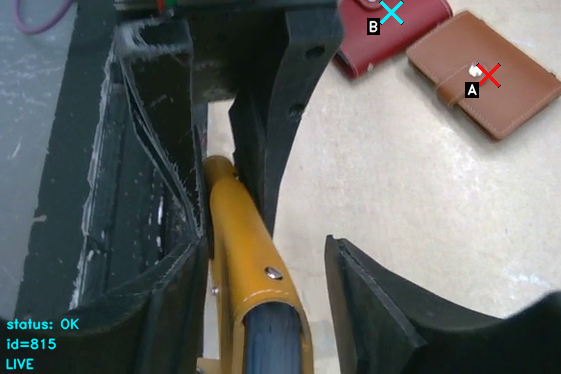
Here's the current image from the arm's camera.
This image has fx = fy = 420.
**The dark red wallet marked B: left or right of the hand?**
right

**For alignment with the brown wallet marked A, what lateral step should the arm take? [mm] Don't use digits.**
one hundred seventy-three millimetres right

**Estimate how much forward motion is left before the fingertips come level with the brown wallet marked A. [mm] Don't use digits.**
one hundred ninety-six millimetres

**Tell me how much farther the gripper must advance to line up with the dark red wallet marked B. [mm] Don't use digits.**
two hundred sixty-eight millimetres

